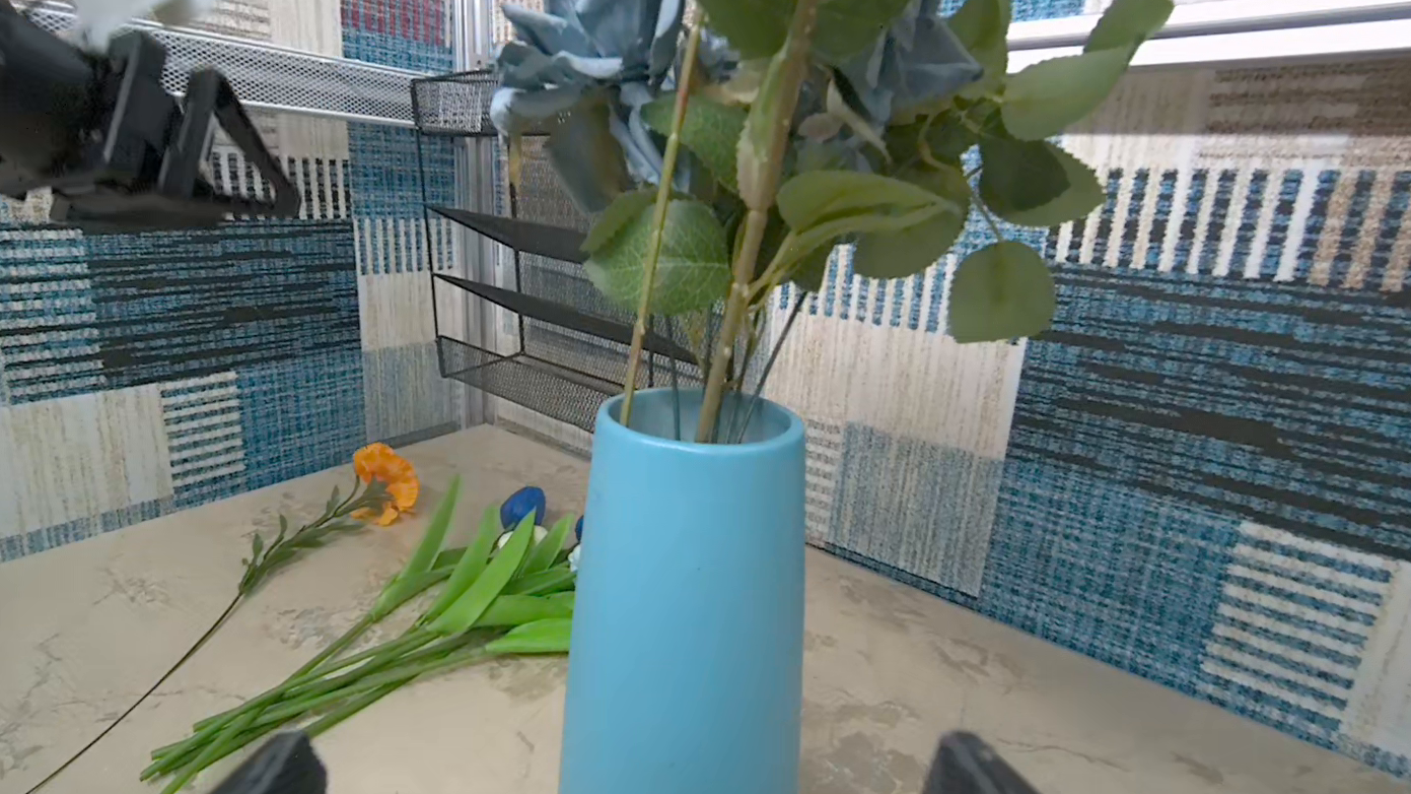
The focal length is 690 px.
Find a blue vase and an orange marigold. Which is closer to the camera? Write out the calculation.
Blue vase: at (685, 661), depth ≈ 21.5 cm
Orange marigold: at (381, 466), depth ≈ 63.2 cm
Depths: 21.5 < 63.2
Closer: blue vase
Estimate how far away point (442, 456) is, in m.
0.79
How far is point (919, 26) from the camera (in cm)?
18.3
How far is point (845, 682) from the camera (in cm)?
44.6
